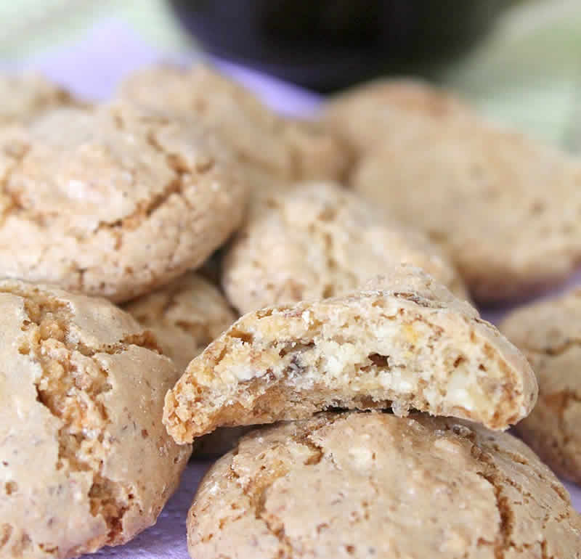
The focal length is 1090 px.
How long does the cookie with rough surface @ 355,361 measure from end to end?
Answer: 1.8 inches
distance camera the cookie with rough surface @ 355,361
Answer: 5.7 inches
